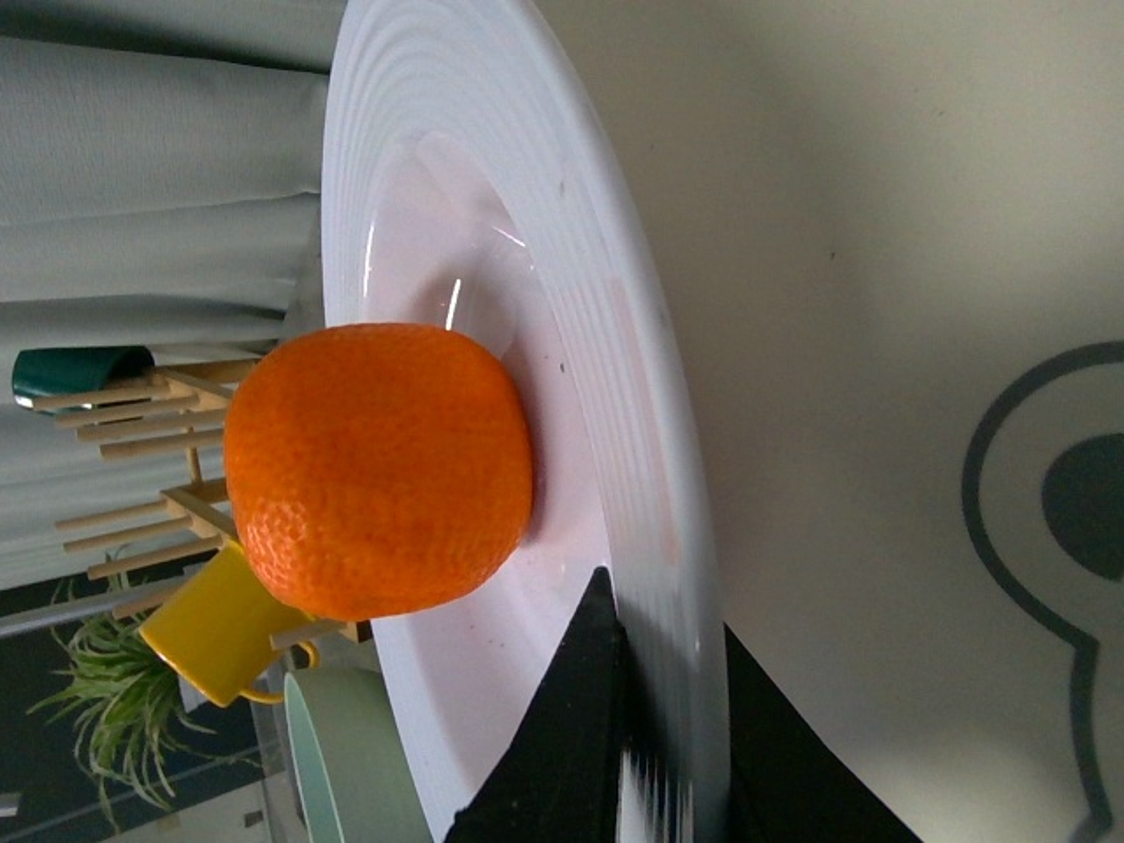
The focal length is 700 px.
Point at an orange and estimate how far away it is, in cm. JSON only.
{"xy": [376, 443], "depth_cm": 13.7}
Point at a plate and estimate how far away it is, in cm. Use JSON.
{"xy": [482, 220], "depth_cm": 15.7}
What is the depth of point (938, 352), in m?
0.080
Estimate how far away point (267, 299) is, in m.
0.486
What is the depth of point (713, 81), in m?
0.103
